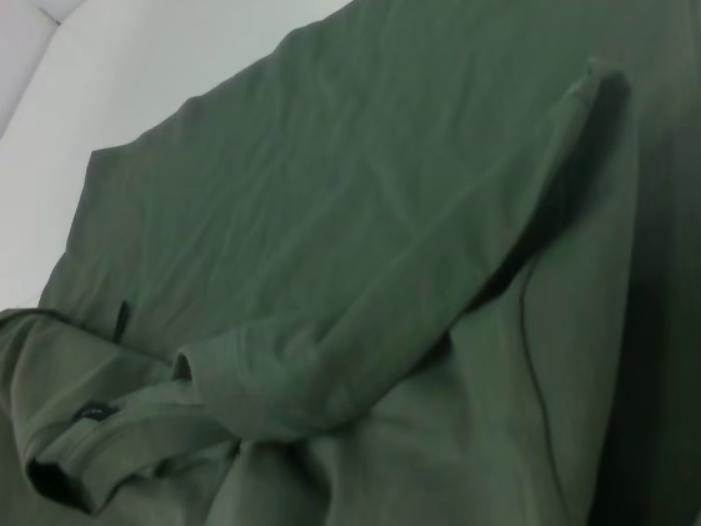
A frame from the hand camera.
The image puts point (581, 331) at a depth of 247 mm.
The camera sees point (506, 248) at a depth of 288 mm.
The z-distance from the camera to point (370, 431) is 297 mm.
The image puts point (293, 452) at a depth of 318 mm.
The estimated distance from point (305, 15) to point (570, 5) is 258 mm.
